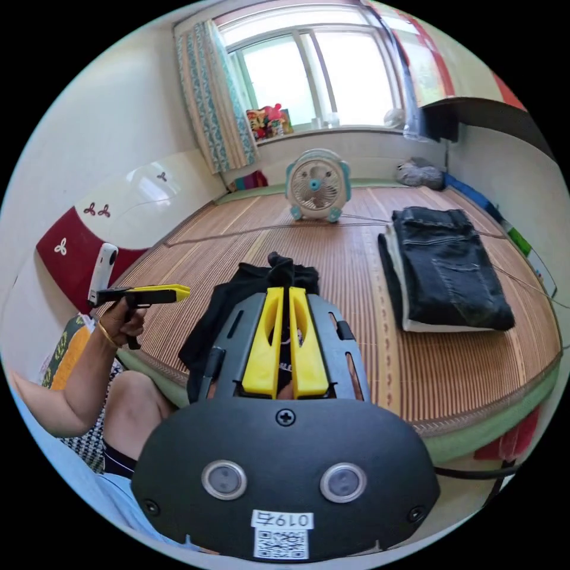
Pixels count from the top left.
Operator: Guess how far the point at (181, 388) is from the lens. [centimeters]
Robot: Looks like 35.0 cm.
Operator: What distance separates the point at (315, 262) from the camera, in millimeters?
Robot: It's about 548 mm away.
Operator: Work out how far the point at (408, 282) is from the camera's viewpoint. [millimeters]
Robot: 302 mm or so.
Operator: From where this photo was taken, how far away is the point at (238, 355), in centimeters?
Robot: It's roughly 6.9 cm from the lens.
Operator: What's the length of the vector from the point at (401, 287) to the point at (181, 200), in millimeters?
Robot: It's about 1683 mm.
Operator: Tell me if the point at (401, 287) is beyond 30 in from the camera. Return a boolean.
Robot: false
